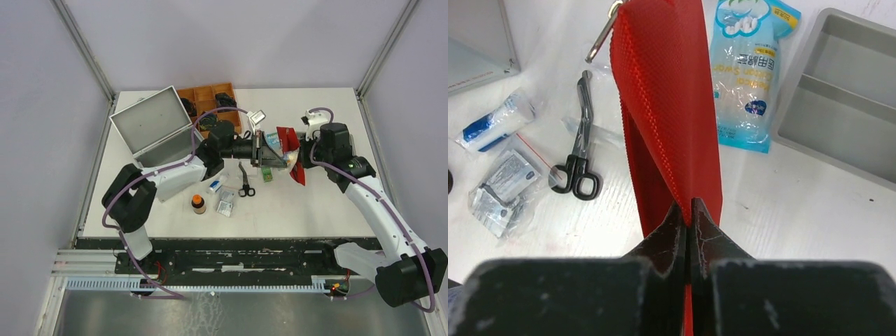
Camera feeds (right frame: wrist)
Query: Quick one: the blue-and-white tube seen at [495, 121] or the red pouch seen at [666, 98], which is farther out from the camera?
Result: The blue-and-white tube
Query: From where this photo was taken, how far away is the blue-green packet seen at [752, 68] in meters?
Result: 0.319 meters
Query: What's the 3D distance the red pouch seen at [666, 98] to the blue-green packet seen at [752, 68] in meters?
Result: 0.242 meters
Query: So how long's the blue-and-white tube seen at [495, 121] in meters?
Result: 0.090 meters
